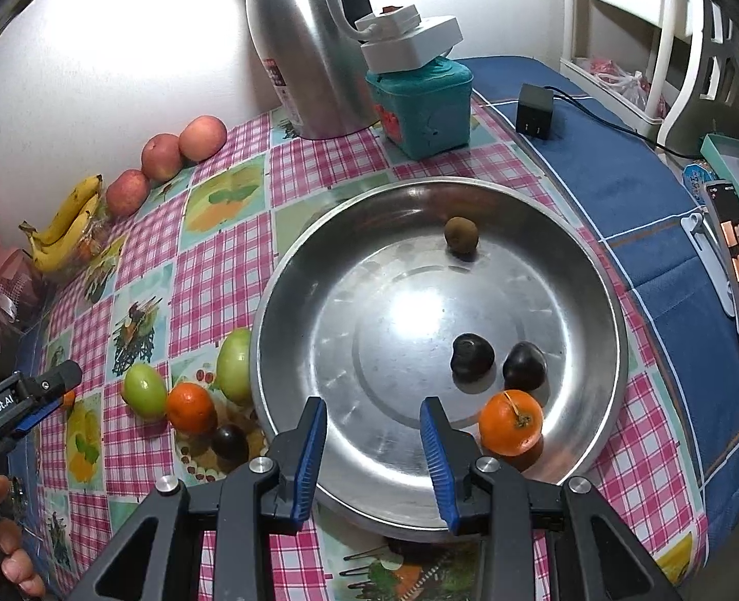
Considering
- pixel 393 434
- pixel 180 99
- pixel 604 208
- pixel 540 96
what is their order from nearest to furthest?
pixel 393 434 < pixel 604 208 < pixel 540 96 < pixel 180 99

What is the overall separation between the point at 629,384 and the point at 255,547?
22.7cm

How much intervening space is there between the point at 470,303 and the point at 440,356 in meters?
0.043

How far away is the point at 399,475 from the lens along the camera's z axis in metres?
0.165

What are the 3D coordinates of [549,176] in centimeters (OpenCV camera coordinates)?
(16.7, -12.0, 24.4)

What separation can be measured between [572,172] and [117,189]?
0.599 meters

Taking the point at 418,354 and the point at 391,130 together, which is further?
the point at 391,130

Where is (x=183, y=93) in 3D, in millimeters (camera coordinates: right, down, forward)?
(-281, -324, 344)

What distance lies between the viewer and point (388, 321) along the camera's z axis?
0.214m

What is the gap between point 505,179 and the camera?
0.251 m

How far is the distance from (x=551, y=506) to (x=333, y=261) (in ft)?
0.677

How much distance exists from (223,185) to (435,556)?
16.28 inches

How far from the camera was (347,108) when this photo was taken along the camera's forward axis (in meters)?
0.304

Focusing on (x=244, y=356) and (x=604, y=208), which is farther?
(x=604, y=208)

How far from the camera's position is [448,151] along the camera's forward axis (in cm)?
28.3

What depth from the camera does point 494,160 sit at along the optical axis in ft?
0.870

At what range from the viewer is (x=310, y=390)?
0.199 meters

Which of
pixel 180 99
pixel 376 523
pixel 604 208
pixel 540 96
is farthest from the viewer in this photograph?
pixel 180 99

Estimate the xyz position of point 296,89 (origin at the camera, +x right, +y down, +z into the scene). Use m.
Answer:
(-0.078, -0.229, 0.278)

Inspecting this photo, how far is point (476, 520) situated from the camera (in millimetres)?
59

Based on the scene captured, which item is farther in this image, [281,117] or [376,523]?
[281,117]

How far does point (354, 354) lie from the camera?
209 millimetres

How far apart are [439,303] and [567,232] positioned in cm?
10.4
